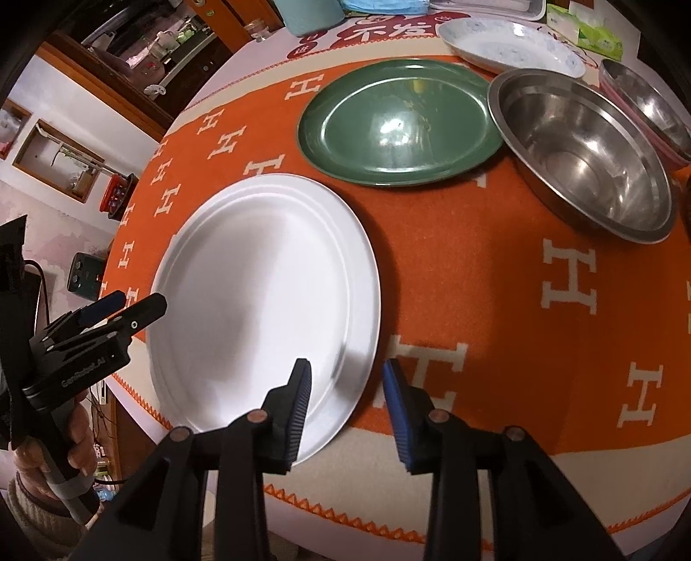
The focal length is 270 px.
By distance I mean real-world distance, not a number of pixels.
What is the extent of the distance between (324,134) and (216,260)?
0.145 m

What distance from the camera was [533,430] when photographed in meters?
0.109

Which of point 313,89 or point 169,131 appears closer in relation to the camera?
point 313,89

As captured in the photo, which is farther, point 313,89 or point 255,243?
point 313,89

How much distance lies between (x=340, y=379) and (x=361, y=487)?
76 millimetres

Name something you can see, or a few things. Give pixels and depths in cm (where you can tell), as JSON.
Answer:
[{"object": "green plate", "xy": [397, 125], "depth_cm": 18.1}, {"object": "white patterned dish", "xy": [510, 43]}, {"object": "big steel bowl", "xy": [587, 151]}]

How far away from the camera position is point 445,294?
0.145 metres

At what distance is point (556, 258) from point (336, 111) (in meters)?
0.221

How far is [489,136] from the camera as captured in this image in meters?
0.145

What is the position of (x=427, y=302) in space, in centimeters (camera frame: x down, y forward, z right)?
(0.3, 14.8, 4.7)

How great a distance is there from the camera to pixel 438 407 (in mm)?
132

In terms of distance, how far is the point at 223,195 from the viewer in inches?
8.07

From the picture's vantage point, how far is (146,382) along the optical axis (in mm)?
221

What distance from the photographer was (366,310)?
13.9 cm

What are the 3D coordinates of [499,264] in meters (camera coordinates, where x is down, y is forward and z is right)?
(-0.019, 0.138, 0.091)

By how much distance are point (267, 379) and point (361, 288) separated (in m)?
0.091

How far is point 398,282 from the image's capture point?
6.16 inches

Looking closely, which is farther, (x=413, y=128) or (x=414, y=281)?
(x=413, y=128)
